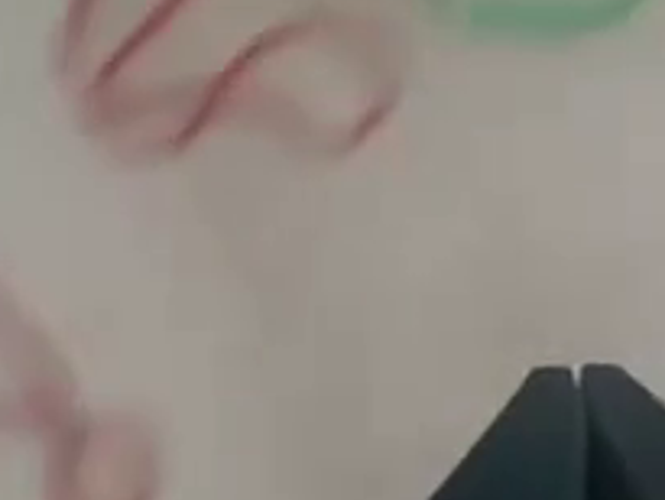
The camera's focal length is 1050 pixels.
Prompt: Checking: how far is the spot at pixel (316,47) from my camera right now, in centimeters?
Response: 26.1 cm.

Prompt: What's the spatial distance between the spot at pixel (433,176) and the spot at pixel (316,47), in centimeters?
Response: 4.3 cm.

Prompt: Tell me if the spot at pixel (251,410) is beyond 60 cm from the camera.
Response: No.

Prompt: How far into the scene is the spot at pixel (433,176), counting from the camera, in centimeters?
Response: 25.2 cm.

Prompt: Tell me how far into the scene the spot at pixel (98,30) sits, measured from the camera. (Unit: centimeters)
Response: 27.1 cm.

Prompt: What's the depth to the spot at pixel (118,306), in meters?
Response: 0.261 m.

